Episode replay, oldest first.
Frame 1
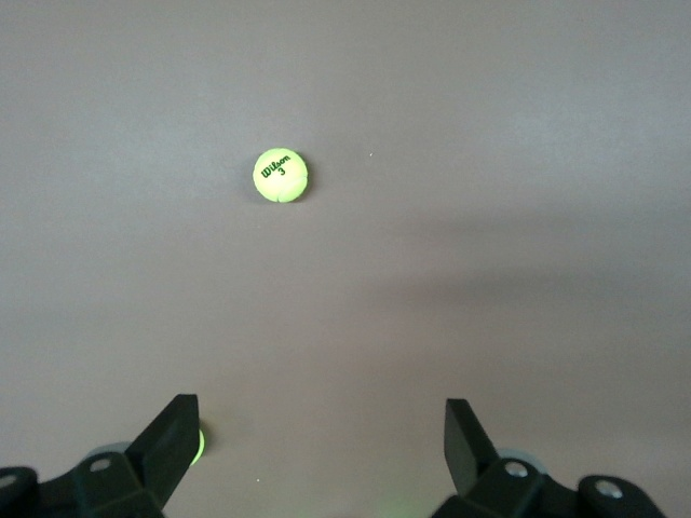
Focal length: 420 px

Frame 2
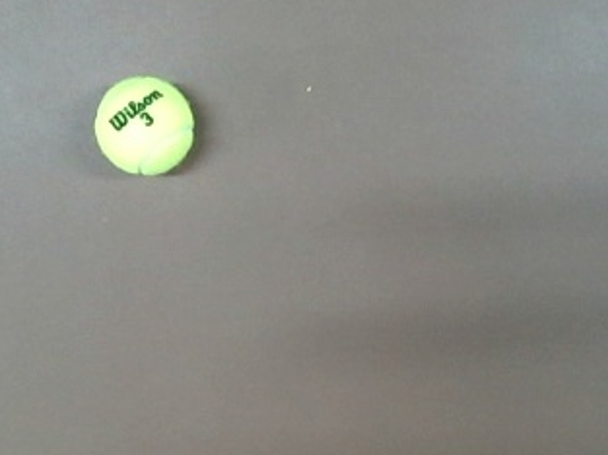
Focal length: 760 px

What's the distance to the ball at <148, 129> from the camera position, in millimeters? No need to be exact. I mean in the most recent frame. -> 506 mm
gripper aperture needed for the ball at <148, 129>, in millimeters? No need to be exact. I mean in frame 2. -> 70 mm
